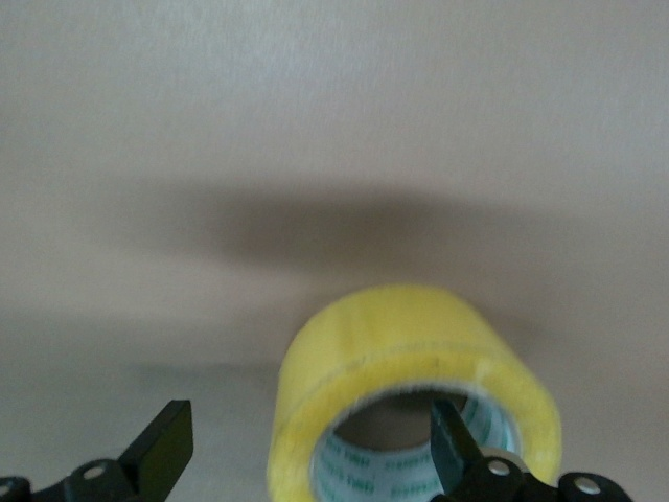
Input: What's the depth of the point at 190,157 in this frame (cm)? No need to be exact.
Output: approx. 15 cm
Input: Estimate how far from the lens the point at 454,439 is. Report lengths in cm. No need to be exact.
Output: approx. 12 cm
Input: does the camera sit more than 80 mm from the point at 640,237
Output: yes
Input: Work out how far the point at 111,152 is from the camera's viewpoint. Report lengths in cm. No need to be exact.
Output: approx. 15 cm
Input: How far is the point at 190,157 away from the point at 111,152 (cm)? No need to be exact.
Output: approx. 3 cm
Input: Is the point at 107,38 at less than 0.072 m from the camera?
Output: no
